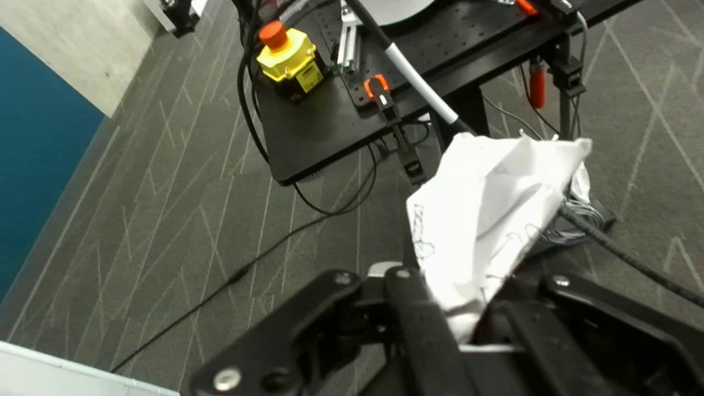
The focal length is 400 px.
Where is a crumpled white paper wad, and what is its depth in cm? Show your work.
Pixel: (490, 209)
Endpoints: (437, 173), (530, 247)
Size in pixels = √((530 − 437)² + (247 − 173)²) = 119 px
True size ≈ 4.1 cm
Depth = focal length × true size ÷ size in pixels = 400 × 4.1 ÷ 119 = 13.8 cm
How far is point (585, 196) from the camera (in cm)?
113.1
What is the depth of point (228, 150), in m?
1.931
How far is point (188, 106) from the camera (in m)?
2.310
